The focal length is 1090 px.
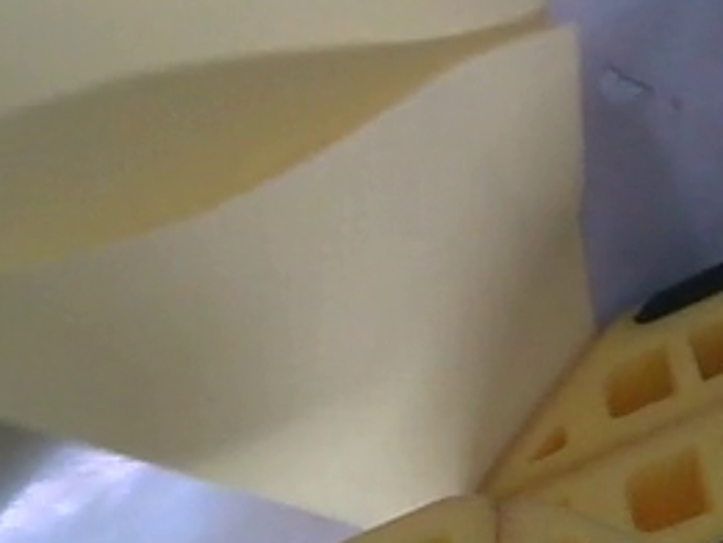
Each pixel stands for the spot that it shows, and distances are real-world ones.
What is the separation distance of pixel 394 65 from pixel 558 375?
5.2 centimetres

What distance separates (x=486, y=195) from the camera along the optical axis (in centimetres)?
13.9

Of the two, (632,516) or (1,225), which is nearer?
(1,225)

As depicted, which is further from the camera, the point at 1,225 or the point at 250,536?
the point at 250,536

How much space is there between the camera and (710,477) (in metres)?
0.123

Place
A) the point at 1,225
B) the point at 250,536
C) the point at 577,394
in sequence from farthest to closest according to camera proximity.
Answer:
the point at 577,394 > the point at 250,536 > the point at 1,225

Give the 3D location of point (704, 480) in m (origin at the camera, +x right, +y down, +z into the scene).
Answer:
(0.039, 0.024, 0.124)

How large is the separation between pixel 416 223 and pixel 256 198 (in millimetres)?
23

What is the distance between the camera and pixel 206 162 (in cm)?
11.6

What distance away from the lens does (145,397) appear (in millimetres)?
114

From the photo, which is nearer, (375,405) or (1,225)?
(1,225)

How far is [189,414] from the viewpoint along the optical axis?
118 millimetres

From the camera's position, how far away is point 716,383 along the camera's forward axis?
13.4cm

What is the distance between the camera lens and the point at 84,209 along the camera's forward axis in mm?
109

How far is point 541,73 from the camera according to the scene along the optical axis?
5.63 inches

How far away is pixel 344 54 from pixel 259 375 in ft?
0.122

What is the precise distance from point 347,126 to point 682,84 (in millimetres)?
67

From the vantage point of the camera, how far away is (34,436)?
0.111 m

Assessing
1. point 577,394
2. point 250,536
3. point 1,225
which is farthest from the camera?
point 577,394

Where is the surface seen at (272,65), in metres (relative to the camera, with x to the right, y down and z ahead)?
(-0.010, -0.023, 0.119)

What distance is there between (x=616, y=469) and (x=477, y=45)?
5.5 cm

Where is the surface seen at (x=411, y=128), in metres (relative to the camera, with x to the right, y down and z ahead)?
(0.006, -0.017, 0.130)

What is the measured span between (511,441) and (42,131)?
76 millimetres
